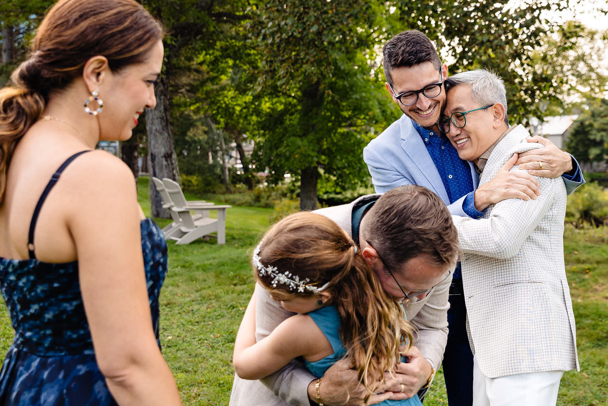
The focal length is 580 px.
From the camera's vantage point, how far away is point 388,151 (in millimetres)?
3026

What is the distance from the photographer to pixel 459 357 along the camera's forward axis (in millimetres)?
3011

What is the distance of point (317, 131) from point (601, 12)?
21.3ft

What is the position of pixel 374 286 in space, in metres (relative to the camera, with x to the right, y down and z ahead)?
(0.23, 0.27, 1.88)

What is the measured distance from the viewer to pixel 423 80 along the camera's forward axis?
2.68 m

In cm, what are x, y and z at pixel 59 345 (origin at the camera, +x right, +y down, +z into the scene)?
(-62, 37, 149)

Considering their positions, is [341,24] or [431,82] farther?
[341,24]

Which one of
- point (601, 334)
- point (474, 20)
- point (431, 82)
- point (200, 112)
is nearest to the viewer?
point (431, 82)

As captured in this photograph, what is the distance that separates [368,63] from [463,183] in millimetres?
13271

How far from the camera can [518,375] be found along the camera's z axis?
7.90ft

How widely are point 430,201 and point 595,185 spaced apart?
759 inches

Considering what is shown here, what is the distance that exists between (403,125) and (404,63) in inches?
17.6

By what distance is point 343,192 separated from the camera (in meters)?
16.1

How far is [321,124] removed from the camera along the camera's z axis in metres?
13.8

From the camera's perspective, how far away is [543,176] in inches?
97.1

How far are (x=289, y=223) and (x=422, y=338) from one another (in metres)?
0.82

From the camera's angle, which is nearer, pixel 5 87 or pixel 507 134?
pixel 5 87

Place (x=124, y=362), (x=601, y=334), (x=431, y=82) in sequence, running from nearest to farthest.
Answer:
1. (x=124, y=362)
2. (x=431, y=82)
3. (x=601, y=334)

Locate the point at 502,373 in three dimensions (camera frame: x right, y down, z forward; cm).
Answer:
(83, 71, 243)

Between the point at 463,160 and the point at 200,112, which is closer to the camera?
the point at 463,160

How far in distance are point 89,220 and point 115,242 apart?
0.07 metres

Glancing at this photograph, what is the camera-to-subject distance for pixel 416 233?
6.04ft

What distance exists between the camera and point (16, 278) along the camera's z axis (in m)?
1.42
